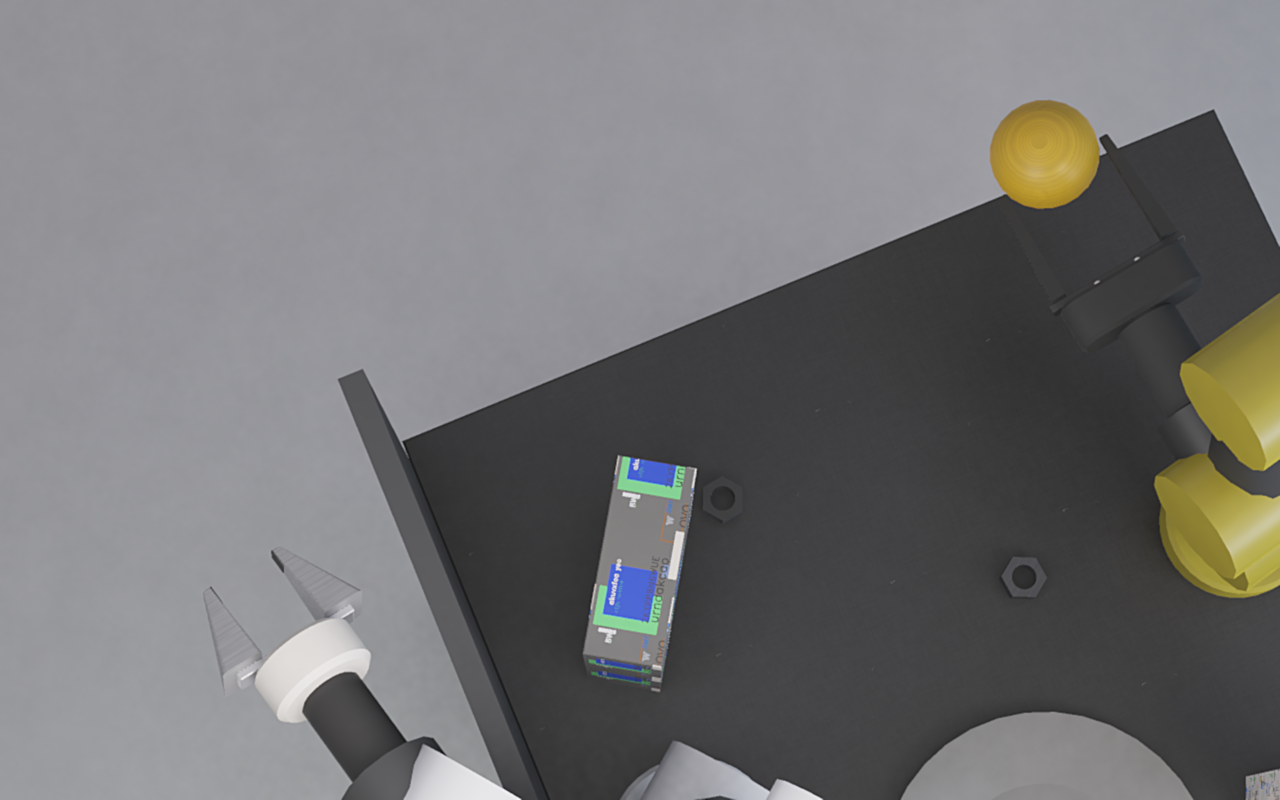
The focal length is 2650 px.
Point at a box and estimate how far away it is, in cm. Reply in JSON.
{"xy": [638, 573], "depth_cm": 195.4}
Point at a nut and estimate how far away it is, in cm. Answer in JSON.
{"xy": [1032, 568], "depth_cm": 215.8}
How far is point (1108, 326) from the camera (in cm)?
196.2
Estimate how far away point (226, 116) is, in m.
3.162
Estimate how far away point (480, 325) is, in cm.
311.3
